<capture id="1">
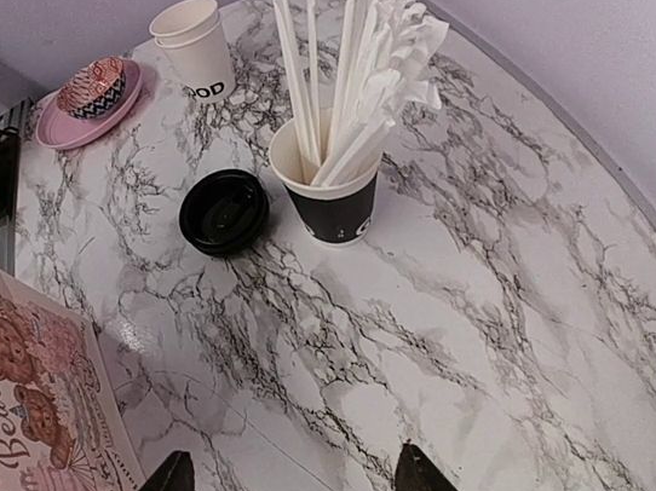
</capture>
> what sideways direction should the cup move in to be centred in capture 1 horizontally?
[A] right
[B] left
[A]
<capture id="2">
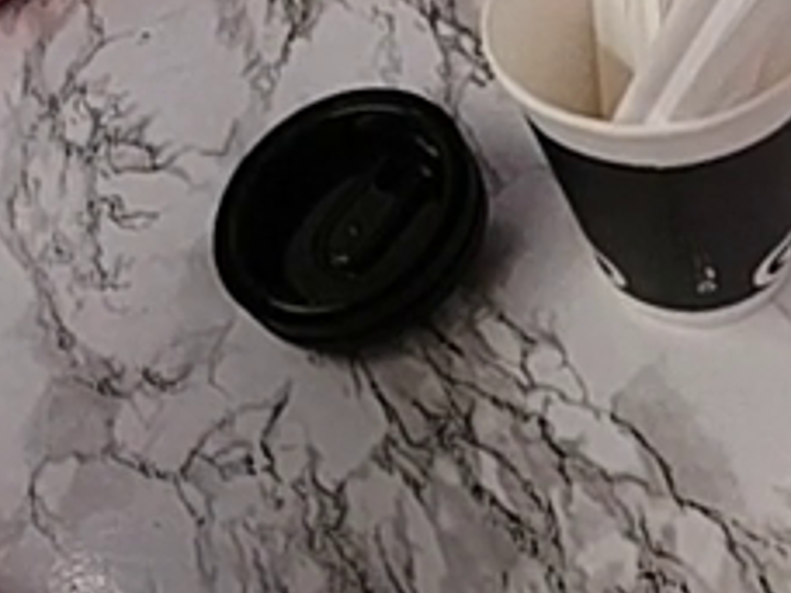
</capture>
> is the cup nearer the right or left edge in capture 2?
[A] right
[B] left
[A]
